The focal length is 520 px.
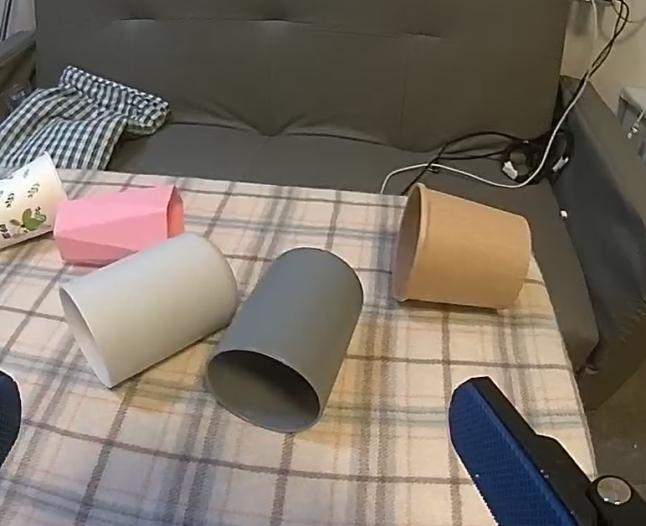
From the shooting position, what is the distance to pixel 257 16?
0.93 metres

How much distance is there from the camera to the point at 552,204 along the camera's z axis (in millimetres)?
914

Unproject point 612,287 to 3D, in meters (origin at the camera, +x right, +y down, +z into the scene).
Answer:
(0.439, 0.043, 0.691)

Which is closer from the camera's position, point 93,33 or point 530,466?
point 530,466

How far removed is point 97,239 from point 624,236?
2.317ft

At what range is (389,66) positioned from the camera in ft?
3.13

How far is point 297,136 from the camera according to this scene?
102.7cm

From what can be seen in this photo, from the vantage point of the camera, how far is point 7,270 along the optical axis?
14.94 inches

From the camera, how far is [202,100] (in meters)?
1.02

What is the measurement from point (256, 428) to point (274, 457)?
0.92 inches

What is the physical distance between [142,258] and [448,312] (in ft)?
0.76

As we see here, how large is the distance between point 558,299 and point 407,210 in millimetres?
446

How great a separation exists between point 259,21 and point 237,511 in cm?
91.6

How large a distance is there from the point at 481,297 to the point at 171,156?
28.72 inches

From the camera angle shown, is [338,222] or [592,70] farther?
[592,70]

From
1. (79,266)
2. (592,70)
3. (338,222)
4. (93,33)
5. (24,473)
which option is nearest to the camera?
(24,473)

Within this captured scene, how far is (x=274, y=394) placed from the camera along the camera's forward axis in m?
0.32

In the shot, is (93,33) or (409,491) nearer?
(409,491)

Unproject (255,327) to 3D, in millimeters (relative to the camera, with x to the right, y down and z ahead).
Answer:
(-36, 35, 278)

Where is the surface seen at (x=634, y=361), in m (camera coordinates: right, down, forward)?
(0.482, 0.154, 0.676)

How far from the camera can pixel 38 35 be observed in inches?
38.85

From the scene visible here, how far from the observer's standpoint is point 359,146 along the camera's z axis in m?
1.01

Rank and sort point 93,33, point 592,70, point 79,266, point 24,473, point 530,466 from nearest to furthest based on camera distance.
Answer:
point 530,466 < point 24,473 < point 79,266 < point 592,70 < point 93,33
